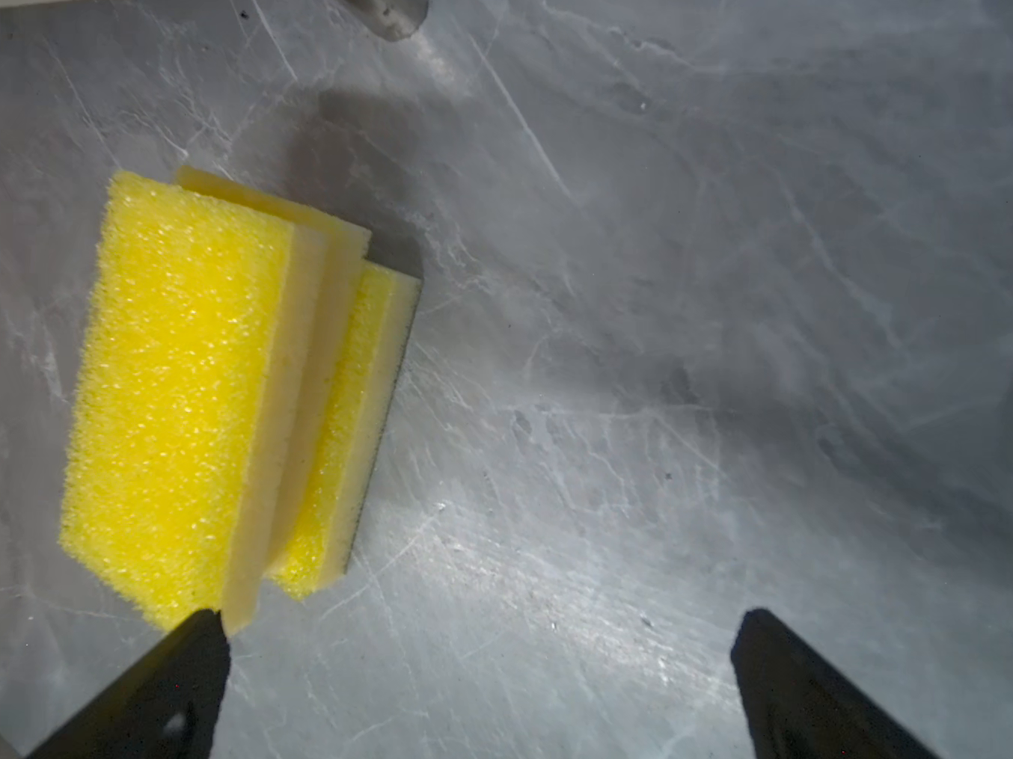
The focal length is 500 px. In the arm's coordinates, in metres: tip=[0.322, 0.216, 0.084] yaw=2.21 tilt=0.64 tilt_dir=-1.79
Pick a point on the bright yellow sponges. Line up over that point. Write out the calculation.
Bright yellow sponges: at (175, 395)
Spot straight below the gripper: (579, 519)
Offset right in the picture ≈ -0.094 m
Offset up in the picture ≈ 0.039 m
Picture right, in the arm's axes = (cos(yaw), sin(yaw)) = (cos(2.21), sin(2.21)) = (-0.597, 0.803)
Picture up, in the arm's axes = (-sin(yaw), cos(yaw)) = (-0.803, -0.597)
Move = offset right * picture right + offset up * picture up = -0.094 * (-0.597, 0.803) + 0.039 * (-0.803, -0.597) = (0.025, -0.099) m
Goal = tip + move = (0.322, 0.216) + (0.025, -0.099) = (0.347, 0.117) m
Length of the move = sqrt(0.025^2 + (-0.099)^2) = 0.102 m
Lined up to begin with (within 0.02 m)? 0.102 >= 0.02, so no
